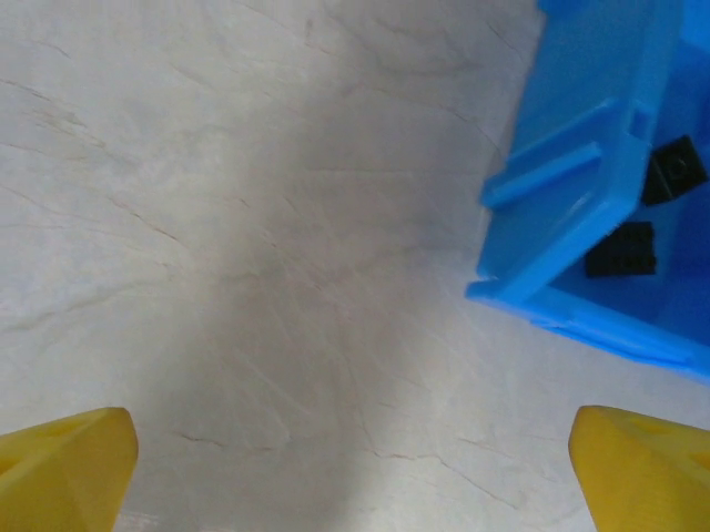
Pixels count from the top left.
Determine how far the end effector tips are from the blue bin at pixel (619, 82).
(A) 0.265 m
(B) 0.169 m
B

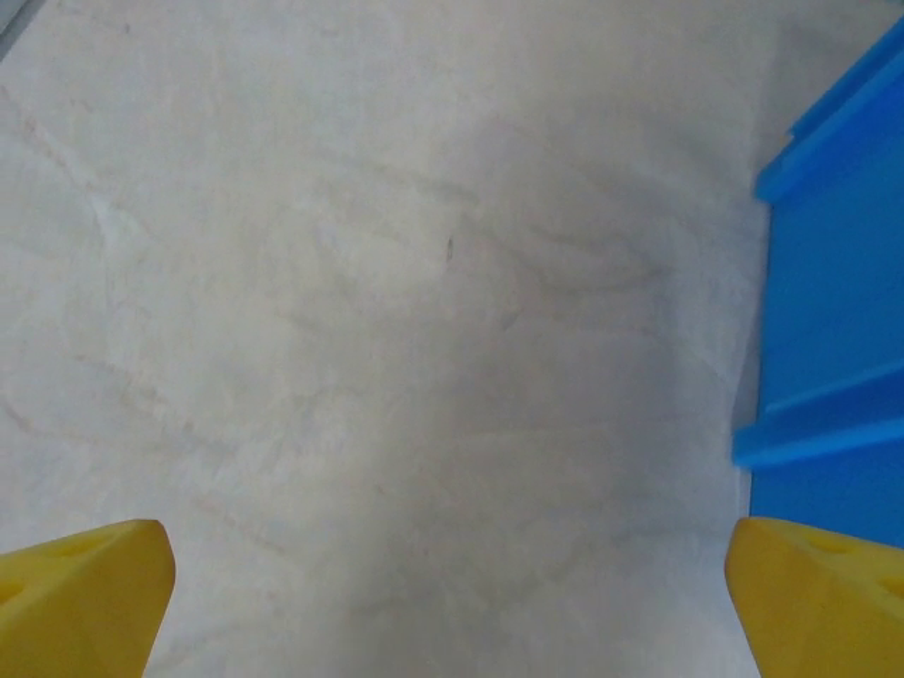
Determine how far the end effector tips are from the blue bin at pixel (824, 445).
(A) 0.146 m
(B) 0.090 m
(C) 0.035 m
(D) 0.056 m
A

